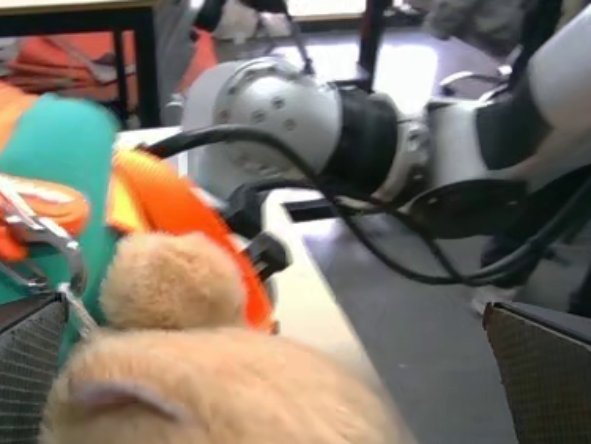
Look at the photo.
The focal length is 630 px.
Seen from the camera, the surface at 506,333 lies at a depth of 10 centimetres.
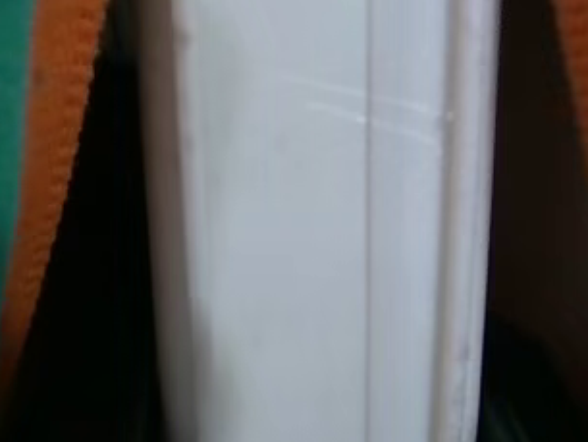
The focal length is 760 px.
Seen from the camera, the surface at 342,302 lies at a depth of 6 centimetres.
